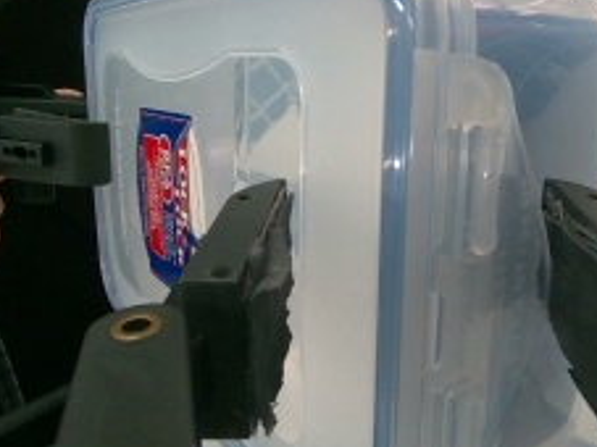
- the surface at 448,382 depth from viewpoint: 3.5 inches
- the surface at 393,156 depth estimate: 3.2 inches
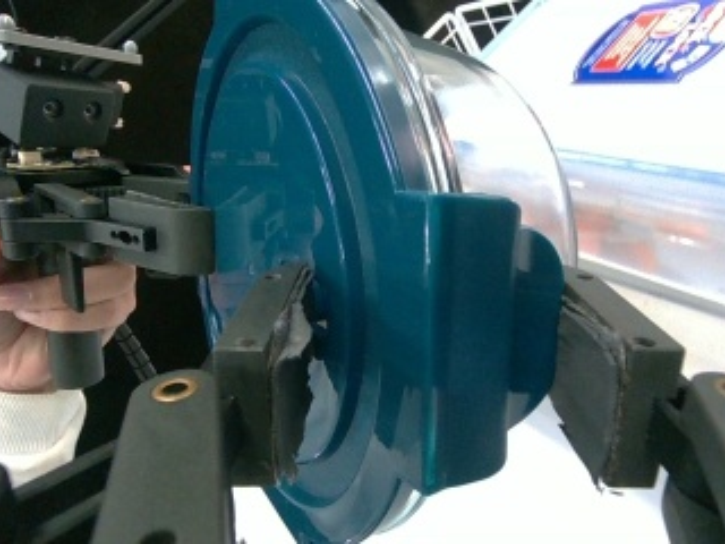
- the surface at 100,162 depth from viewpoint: 9.4 inches
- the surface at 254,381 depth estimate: 2.6 inches
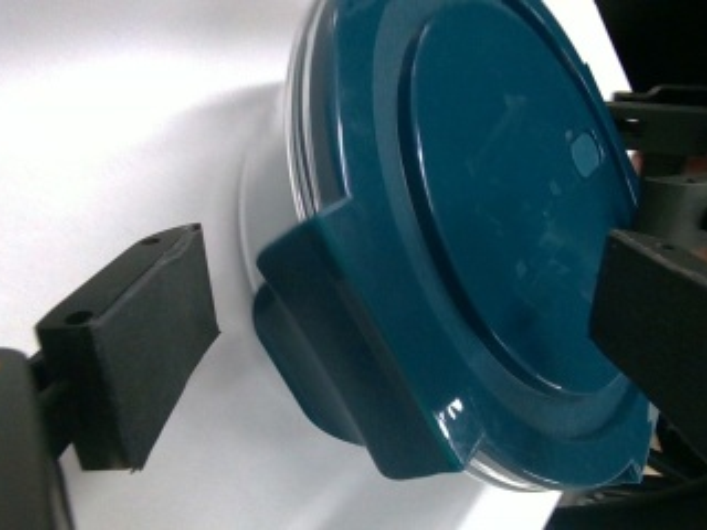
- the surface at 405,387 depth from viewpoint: 3.3 inches
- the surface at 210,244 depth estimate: 5.4 inches
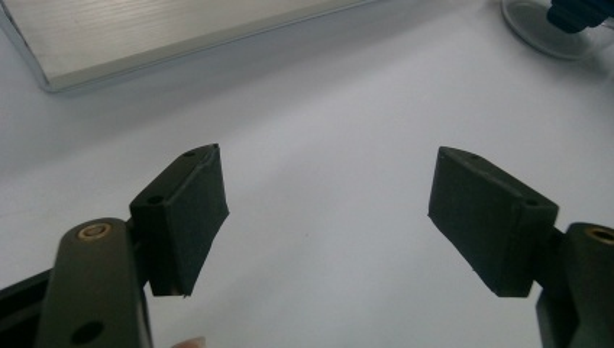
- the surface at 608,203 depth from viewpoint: 10.5 inches
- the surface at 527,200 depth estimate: 3.0 inches
